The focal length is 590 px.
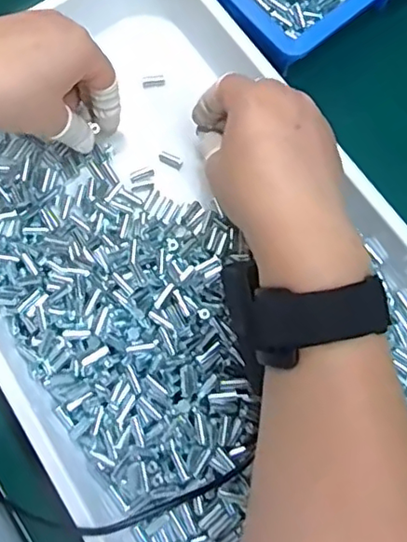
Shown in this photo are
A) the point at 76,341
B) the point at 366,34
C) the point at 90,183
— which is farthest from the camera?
the point at 366,34

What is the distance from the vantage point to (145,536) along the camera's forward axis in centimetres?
34.4

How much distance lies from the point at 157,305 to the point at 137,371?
3.8 centimetres

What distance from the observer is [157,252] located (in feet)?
1.194

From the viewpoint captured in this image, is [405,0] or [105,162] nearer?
[105,162]

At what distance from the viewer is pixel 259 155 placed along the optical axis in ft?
0.928

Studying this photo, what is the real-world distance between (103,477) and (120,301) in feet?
0.311

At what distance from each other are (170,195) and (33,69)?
129 mm

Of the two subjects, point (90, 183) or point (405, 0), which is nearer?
point (90, 183)

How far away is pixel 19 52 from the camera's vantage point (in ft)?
0.925

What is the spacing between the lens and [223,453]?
1.118 feet

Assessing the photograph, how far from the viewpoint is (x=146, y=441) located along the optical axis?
1.110ft

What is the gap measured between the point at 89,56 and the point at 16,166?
0.106 meters

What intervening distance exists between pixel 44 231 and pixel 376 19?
291 mm

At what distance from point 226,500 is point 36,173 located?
0.735ft

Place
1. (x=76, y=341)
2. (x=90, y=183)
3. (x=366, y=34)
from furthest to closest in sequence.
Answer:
(x=366, y=34) > (x=90, y=183) > (x=76, y=341)

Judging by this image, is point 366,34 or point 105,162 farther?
point 366,34

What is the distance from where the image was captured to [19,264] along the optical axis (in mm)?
354

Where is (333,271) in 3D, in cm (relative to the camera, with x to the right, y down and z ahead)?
(5.7, -0.2, 26.9)

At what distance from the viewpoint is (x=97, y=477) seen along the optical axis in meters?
0.341

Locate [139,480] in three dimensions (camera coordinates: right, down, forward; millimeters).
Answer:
(-36, 109, 340)

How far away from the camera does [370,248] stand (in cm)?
37.0

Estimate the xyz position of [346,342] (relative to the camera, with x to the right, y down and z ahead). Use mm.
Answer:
(61, 28, 269)
